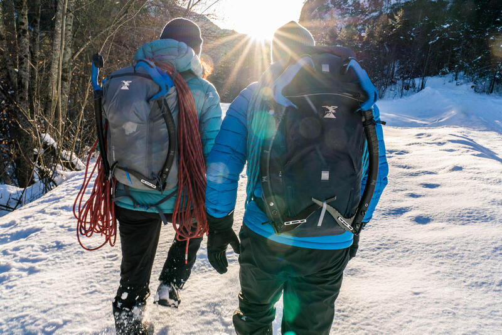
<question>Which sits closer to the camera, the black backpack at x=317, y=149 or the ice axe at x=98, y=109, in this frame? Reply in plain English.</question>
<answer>The black backpack is nearer.</answer>
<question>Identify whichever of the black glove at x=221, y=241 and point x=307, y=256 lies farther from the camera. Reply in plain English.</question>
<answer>The black glove at x=221, y=241 is further.</answer>
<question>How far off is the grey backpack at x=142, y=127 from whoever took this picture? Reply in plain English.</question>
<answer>The camera is 103.0 centimeters from the grey backpack at x=142, y=127.</answer>
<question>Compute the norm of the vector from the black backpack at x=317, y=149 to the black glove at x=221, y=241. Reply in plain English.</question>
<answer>About 49.3 centimeters apart.</answer>
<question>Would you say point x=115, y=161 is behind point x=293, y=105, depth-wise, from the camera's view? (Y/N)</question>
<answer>Y.</answer>
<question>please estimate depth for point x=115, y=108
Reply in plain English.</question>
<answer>It's roughly 100.7 centimeters from the lens.</answer>
